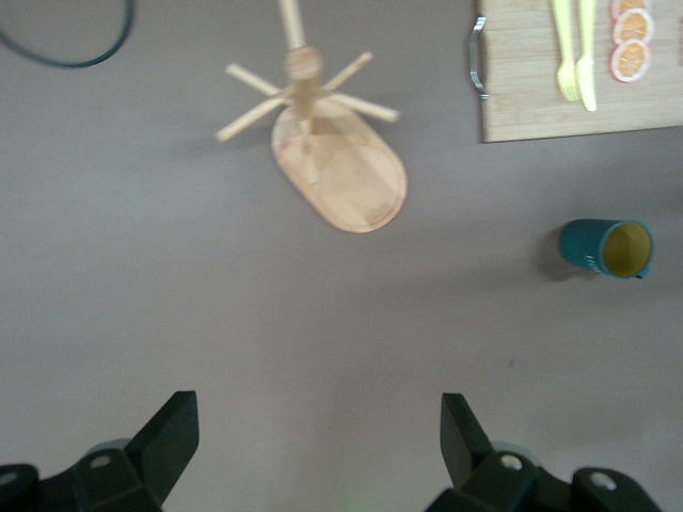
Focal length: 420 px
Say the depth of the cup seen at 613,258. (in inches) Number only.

24.8

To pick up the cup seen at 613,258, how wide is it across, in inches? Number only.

3.0

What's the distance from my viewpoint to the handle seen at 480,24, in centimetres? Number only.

58.8

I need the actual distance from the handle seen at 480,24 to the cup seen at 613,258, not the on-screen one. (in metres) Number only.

0.403

